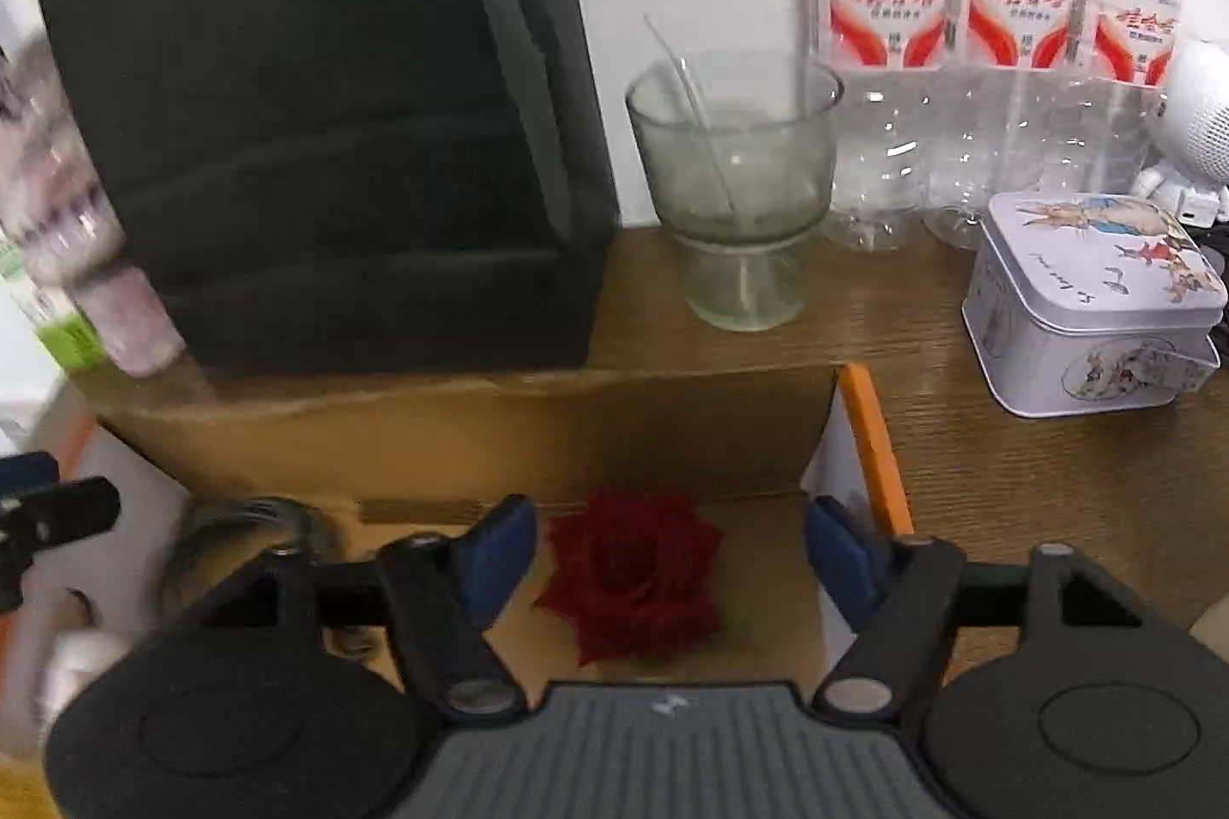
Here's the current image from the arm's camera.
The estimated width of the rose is two inches.
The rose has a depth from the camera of seven inches.
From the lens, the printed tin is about eight inches away.
